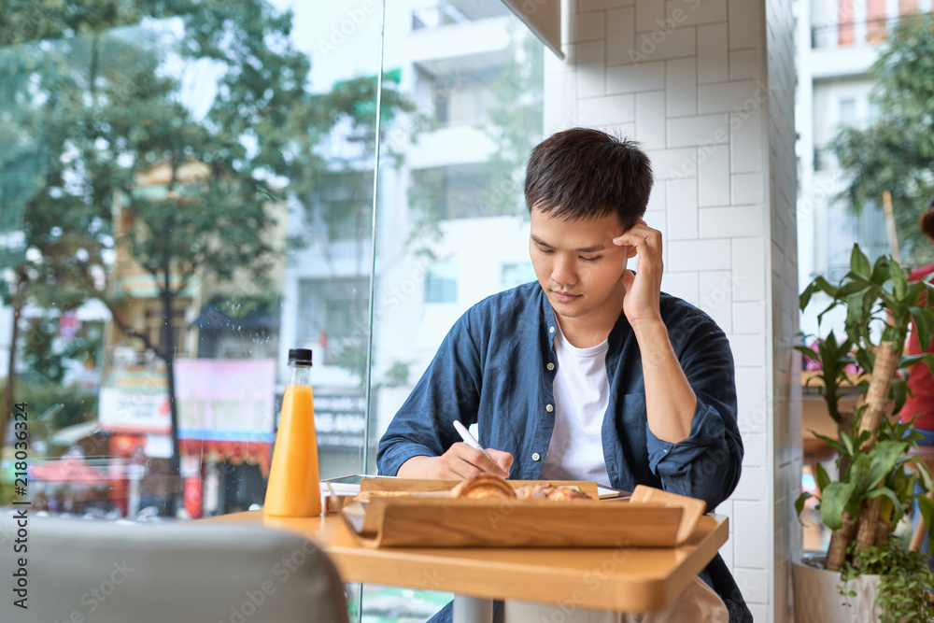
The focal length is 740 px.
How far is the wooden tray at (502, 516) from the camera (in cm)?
74.9
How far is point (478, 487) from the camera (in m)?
0.892
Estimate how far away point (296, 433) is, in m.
0.996
